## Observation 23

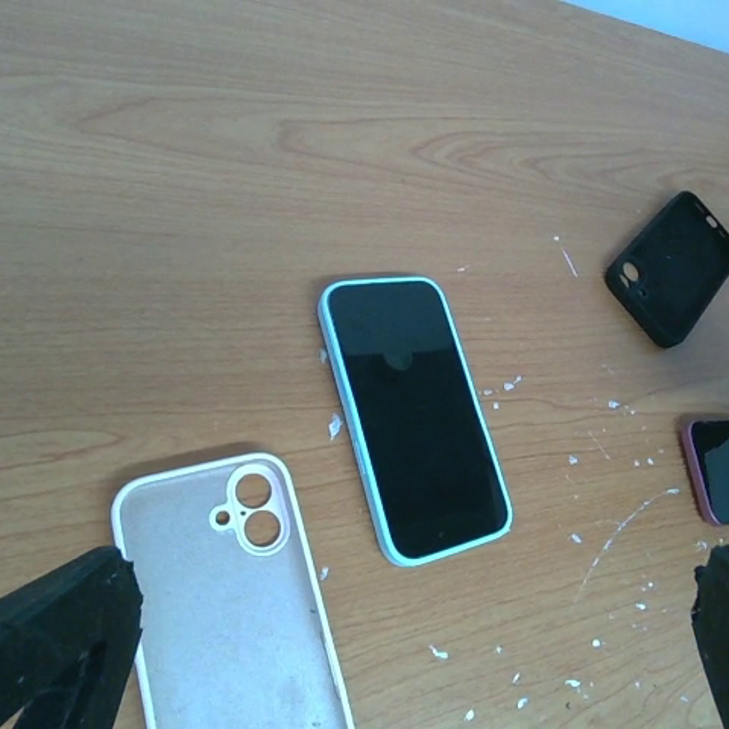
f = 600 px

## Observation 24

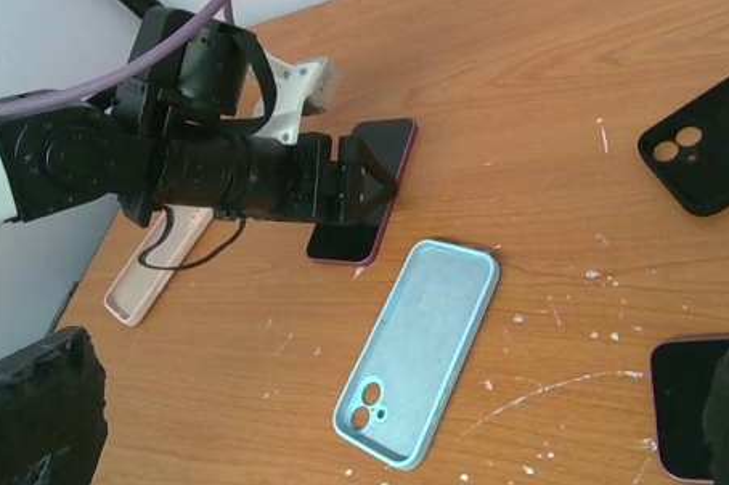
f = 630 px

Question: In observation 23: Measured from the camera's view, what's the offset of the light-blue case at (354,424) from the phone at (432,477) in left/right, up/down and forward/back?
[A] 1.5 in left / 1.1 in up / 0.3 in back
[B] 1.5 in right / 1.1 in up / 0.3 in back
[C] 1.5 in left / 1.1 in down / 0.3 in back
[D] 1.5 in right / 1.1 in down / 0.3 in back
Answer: [A]

